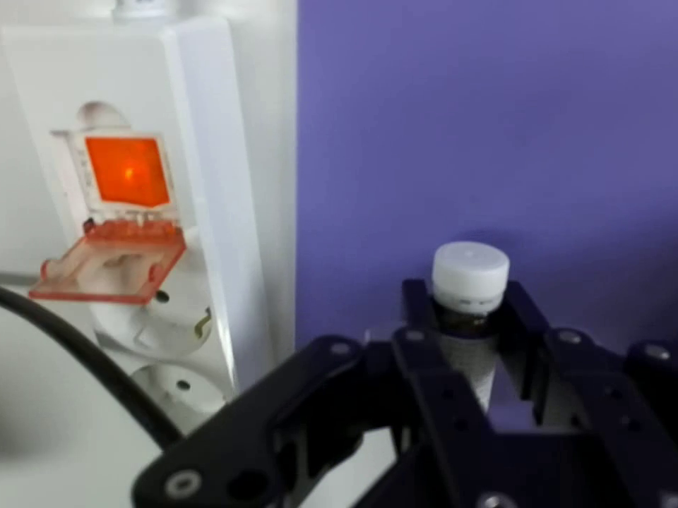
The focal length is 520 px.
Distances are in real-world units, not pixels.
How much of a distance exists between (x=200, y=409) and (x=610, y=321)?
164mm

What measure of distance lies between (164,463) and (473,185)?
129 mm

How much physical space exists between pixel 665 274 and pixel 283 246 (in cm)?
13.9

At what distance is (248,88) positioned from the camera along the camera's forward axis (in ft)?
0.566

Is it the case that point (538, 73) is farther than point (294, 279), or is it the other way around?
point (294, 279)

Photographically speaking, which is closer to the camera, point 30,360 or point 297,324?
point 297,324

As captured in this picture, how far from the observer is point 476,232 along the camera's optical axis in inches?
7.20

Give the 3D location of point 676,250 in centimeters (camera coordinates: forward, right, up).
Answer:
(17.3, 11.7, 0.1)

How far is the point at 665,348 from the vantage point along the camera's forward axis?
0.380 ft

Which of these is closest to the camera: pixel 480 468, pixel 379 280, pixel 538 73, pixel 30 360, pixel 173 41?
pixel 480 468

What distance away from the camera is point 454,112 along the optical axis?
0.164 meters

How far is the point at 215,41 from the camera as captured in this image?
0.505 feet

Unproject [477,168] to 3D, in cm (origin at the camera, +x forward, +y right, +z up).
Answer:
(17.1, 4.7, 2.9)

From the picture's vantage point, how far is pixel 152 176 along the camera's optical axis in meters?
0.153

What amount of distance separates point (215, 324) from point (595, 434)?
12.0cm

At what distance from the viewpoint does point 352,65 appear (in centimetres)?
16.2

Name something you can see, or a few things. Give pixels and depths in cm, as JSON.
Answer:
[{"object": "white bottle", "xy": [470, 279], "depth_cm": 14.9}, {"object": "orange switch", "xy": [128, 173], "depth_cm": 15.4}]

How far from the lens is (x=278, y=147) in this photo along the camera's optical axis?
18.1cm
